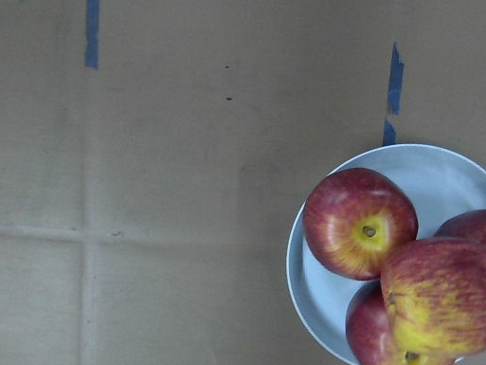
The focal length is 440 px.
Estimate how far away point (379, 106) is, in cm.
34.2
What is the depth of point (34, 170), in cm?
35.1
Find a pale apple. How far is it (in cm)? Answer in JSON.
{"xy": [442, 283], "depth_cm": 24.2}
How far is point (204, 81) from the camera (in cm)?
34.0
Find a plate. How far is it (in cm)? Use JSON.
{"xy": [444, 185], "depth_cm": 34.7}
